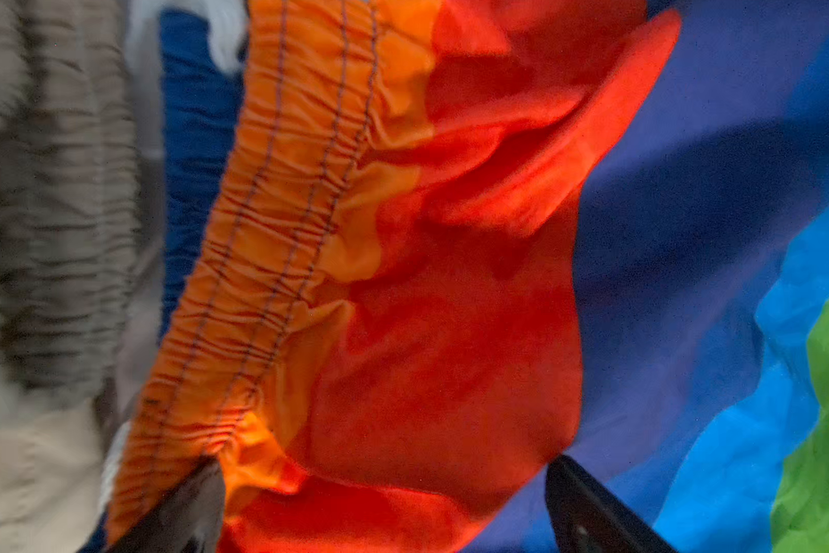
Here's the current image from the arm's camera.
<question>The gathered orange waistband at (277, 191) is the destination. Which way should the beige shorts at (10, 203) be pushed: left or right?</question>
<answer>right</answer>
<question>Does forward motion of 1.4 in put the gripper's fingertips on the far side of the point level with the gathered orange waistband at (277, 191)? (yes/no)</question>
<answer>yes</answer>
